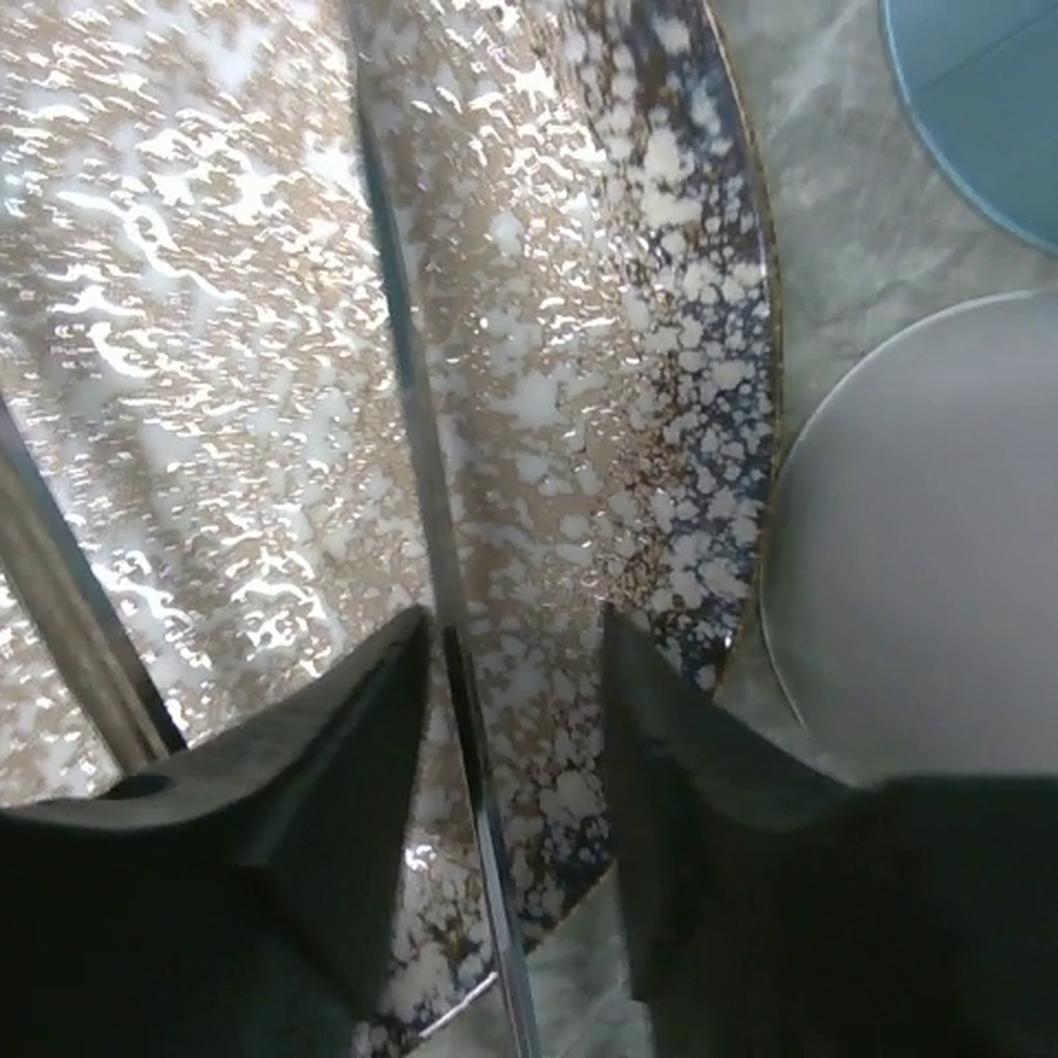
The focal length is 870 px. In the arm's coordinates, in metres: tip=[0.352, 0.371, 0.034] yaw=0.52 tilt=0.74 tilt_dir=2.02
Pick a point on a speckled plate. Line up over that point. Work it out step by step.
Speckled plate: at (164, 258)
Where the gripper would land: (509, 619)
Error right in the picture ≈ -0.057 m
Error up in the picture ≈ 0.062 m
Picture right, in the arm's axes = (cos(yaw), sin(yaw)) = (cos(0.52), sin(0.52)) = (0.868, 0.497)
Picture up, in the arm's axes = (-sin(yaw), cos(yaw)) = (-0.497, 0.868)
Move = error right × picture right + error up × picture up = -0.057 × (0.868, 0.497) + 0.062 × (-0.497, 0.868) = (-0.080, 0.025) m
Target = tip + move = (0.352, 0.371) + (-0.080, 0.025) = (0.272, 0.396) m
Length of the move = √((-0.080)² + 0.025²) = 0.084 m
Lined up before the move (within 0.02 m)? 0.084 ≥ 0.02, so no
